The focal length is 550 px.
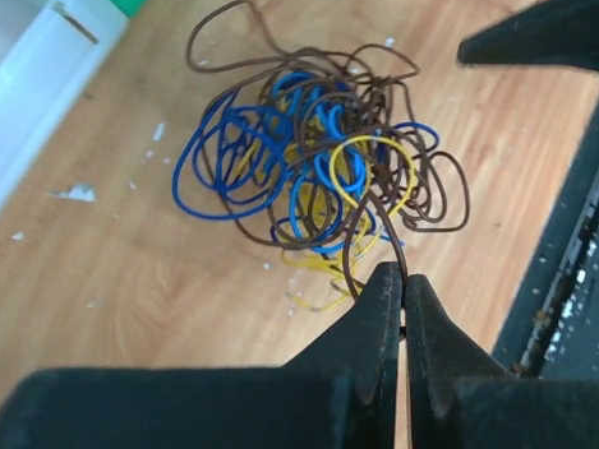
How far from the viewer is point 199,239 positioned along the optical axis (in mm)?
268

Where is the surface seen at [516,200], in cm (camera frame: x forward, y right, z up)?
(31.0, 12.8, 1.4)

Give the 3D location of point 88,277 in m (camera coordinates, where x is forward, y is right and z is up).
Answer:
(0.258, -0.088, -0.023)

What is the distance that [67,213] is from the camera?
0.839 ft

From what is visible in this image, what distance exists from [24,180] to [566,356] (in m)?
0.302

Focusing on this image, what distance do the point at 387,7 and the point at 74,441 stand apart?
29.0cm

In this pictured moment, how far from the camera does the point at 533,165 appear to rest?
0.312m

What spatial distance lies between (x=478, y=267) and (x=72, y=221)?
0.204m

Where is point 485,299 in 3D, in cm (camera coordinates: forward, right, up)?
(30.6, 10.7, -4.3)

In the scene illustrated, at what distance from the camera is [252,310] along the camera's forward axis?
0.274 m

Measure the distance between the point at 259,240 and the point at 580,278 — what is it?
0.663 feet

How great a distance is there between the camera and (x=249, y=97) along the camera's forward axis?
272 millimetres

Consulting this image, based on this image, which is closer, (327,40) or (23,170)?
(23,170)

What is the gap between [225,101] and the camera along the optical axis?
0.884ft

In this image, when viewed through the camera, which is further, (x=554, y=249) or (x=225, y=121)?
(x=554, y=249)

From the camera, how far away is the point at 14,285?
0.826 ft

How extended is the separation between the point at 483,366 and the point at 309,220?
18.3 cm

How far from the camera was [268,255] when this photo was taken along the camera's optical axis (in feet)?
0.906

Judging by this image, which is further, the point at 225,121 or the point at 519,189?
the point at 519,189

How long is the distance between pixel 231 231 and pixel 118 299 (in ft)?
0.185

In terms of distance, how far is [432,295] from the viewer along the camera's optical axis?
12.0cm

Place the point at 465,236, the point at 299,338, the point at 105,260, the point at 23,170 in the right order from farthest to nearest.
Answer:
1. the point at 465,236
2. the point at 299,338
3. the point at 105,260
4. the point at 23,170

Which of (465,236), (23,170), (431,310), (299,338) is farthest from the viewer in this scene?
(465,236)
